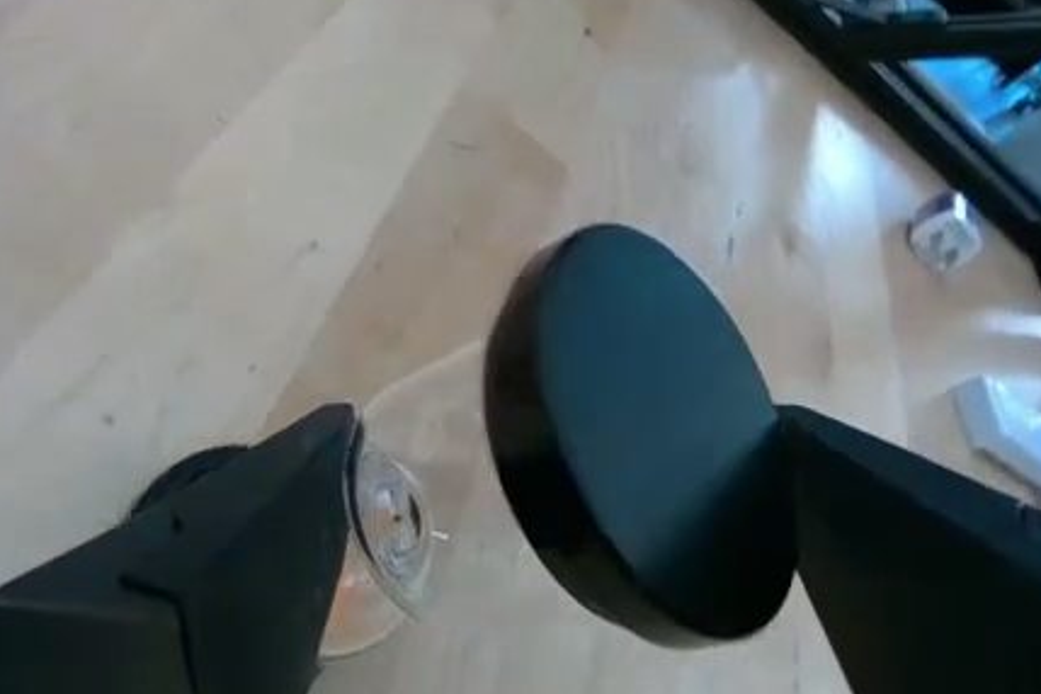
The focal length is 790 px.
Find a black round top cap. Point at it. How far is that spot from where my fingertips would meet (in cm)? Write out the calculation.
Where the fingertips would meet: at (559, 432), depth ~ 11.0 cm
Black round top cap: at (639, 433), depth ~ 8.6 cm
Ahead = object depth - fingertip depth = 8.6 - 11.0 = -2.4 cm
Right of the fingertips ~ 0.7 cm
Down from the fingertips ~ -0.4 cm
Total distance = sqrt(ahead**2 + right**2 + down**2) = sqrt((-2.4)**2 + 0.7**2 + (-0.4)**2) = 2.5 cm
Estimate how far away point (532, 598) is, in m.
0.184
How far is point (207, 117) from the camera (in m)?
0.199
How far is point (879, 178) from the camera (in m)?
0.468
